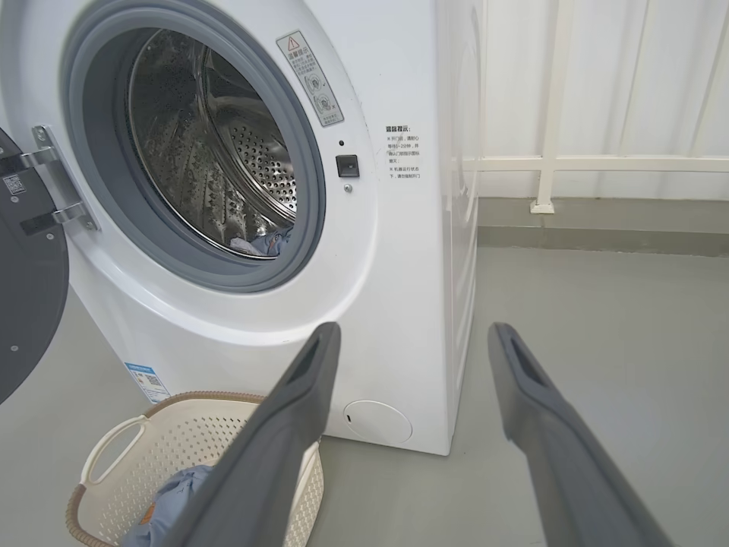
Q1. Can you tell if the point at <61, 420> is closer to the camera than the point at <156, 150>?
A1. no

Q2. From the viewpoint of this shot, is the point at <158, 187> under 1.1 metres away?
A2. yes

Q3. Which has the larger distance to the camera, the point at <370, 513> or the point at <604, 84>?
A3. point at <604, 84>

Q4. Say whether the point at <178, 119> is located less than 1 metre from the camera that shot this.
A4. yes

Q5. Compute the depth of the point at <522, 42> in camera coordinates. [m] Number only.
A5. 0.863

